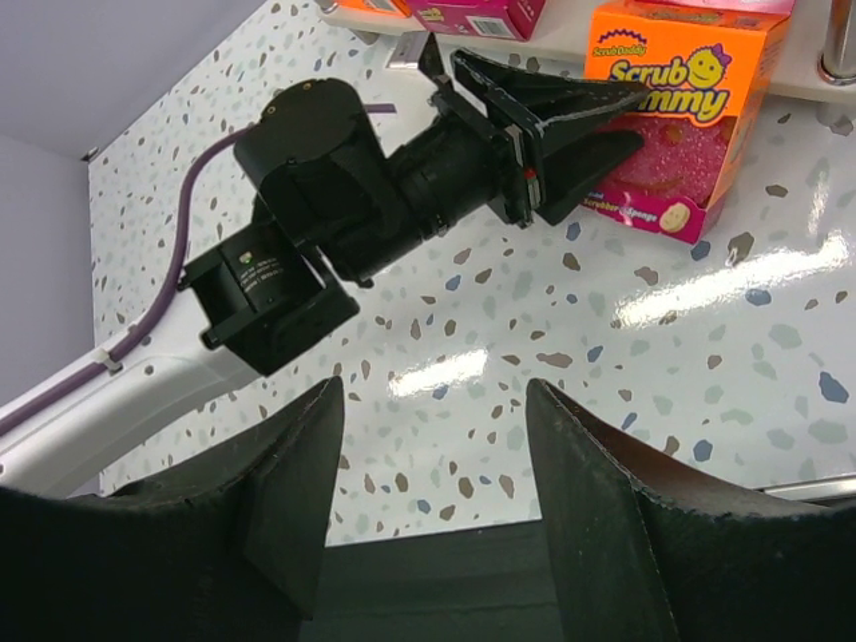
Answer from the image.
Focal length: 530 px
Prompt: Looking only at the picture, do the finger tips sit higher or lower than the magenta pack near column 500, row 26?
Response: Lower

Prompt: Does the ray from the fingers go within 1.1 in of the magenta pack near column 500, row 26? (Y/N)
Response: N

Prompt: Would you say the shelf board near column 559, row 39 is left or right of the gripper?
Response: Right

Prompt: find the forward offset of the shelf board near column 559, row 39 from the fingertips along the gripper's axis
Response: 33.9 cm

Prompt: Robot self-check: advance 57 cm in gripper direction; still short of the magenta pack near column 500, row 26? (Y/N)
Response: N

